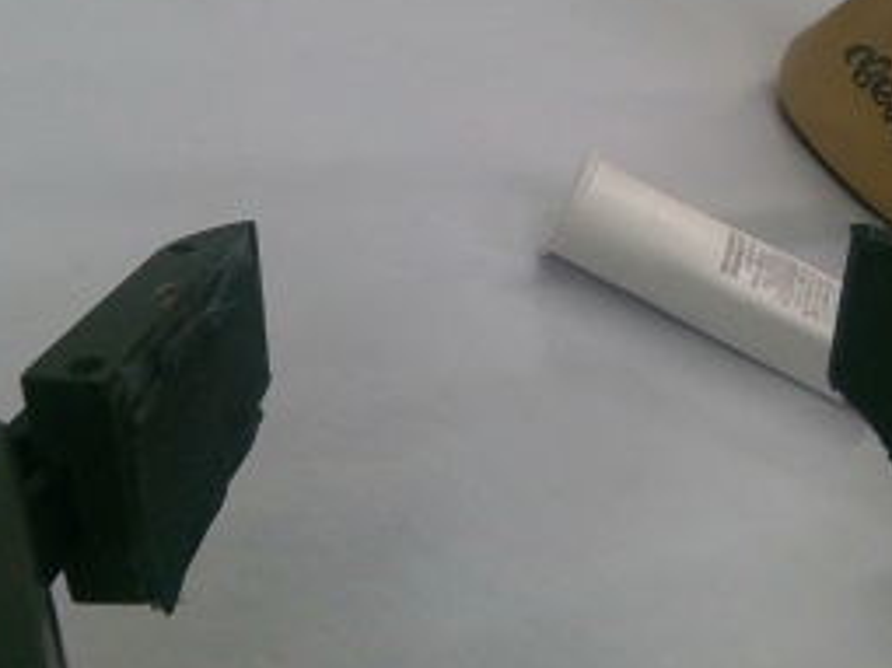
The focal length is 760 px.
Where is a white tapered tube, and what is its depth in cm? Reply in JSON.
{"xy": [680, 260], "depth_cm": 16.7}
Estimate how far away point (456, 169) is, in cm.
19.5
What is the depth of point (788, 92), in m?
0.234
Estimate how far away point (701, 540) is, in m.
0.152
